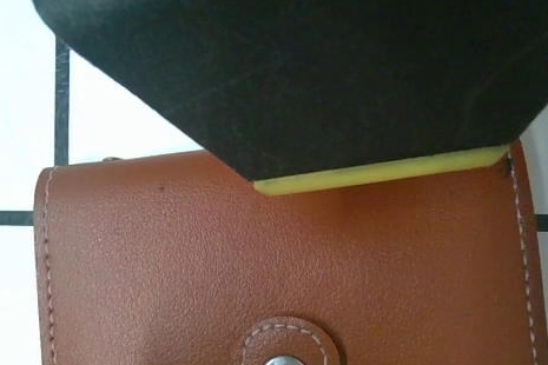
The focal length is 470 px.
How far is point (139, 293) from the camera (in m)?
0.097
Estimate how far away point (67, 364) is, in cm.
10.1
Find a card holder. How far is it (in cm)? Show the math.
Pixel: (232, 256)
Edges: (42, 345), (544, 315)
Apparent size = √((544 − 42)² + (345 − 315)²) = 503 px
Physical size ≈ 10.4 cm
Depth = focal length × physical size ÷ apparent size = 470 × 10.4 ÷ 503 = 9.7 cm
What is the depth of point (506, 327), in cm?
8.8
